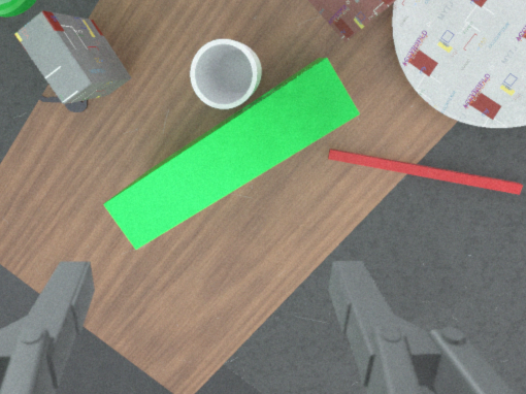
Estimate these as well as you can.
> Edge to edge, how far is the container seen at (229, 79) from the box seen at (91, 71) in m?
0.077
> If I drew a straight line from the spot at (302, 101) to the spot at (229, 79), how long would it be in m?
0.130
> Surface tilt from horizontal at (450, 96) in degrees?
23
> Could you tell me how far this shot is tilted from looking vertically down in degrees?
16
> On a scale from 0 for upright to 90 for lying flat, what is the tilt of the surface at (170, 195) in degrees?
90
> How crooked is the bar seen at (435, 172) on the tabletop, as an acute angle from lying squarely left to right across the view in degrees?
10
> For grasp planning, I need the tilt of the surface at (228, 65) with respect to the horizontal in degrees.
0
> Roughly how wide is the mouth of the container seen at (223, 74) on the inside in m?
0.044
